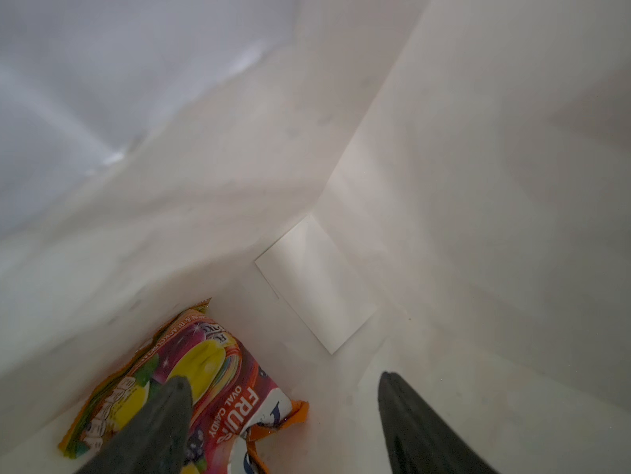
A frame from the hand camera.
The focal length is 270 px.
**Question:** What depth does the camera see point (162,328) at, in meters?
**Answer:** approx. 0.192 m

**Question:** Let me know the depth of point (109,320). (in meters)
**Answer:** approx. 0.106 m

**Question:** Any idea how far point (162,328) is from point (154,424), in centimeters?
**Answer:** approx. 14.8 cm

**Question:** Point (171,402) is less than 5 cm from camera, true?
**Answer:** no

